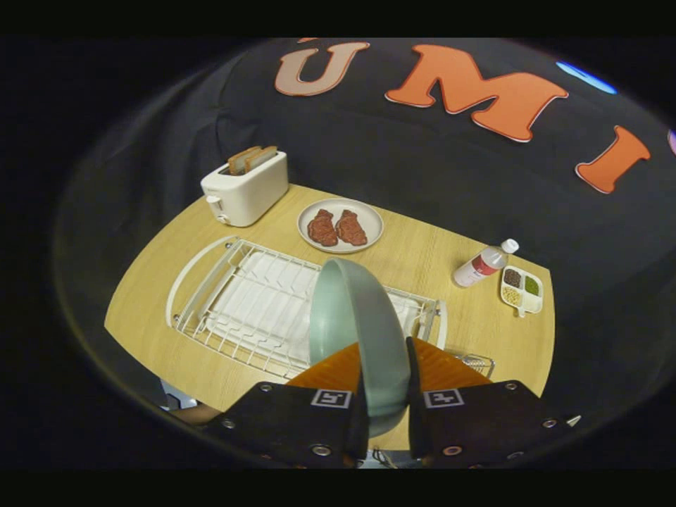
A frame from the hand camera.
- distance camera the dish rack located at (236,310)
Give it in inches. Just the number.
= 16.0
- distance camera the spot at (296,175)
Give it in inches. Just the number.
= 24.8
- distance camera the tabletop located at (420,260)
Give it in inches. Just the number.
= 19.6
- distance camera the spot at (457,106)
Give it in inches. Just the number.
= 13.5
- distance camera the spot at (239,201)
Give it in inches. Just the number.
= 16.7
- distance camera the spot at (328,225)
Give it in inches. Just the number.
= 20.1
